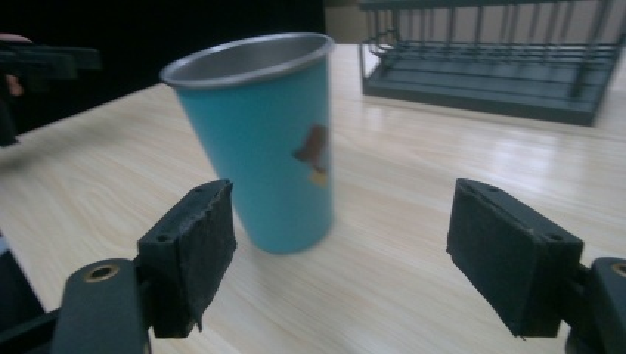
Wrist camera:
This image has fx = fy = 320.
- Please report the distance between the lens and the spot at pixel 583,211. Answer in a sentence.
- I'd say 0.190m.
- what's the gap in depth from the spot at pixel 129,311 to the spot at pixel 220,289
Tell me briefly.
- About 0.133m further away.
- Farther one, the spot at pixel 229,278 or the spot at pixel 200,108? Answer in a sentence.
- The spot at pixel 229,278 is further away.
